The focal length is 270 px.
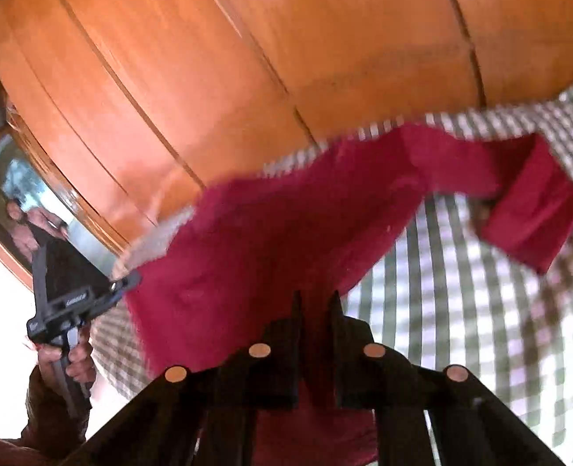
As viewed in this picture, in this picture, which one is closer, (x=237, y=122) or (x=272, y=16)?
(x=272, y=16)

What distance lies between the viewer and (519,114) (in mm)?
294

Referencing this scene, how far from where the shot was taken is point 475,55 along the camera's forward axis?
0.316 metres

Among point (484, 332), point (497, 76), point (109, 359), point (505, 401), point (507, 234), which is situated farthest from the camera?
point (109, 359)

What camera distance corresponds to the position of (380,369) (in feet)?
0.209

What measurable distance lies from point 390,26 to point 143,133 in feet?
2.178

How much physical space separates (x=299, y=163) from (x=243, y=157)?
0.167 metres

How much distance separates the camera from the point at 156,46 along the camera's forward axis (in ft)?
1.472

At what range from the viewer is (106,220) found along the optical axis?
1.096 meters

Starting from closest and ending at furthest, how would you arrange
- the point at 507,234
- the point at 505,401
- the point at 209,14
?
the point at 505,401
the point at 507,234
the point at 209,14

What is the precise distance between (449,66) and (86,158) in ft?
3.725

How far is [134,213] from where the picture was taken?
0.978m

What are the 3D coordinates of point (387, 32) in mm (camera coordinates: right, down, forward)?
(162, -344, 349)

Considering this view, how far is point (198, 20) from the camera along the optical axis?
396 millimetres

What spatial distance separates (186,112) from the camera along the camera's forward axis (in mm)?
580

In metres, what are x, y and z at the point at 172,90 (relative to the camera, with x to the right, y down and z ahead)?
(-0.275, -0.331, 0.538)

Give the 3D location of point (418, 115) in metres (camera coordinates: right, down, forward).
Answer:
(0.254, -0.233, 0.453)

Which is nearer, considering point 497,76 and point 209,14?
point 497,76

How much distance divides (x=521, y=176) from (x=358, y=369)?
316 mm

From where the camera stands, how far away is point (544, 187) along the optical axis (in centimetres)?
20.2

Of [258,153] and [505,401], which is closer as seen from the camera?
[505,401]

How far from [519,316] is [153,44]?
766 mm

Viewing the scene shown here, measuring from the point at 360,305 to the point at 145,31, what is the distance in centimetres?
67.7
